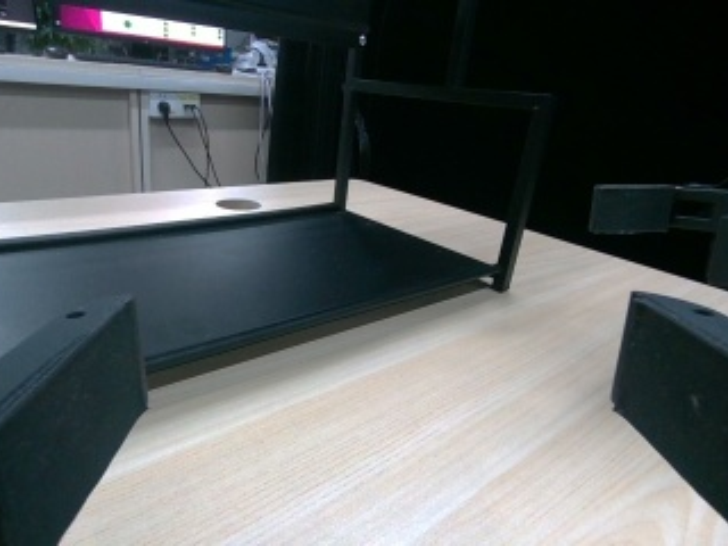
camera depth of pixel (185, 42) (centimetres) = 187.5
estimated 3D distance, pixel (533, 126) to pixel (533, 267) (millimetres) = 143
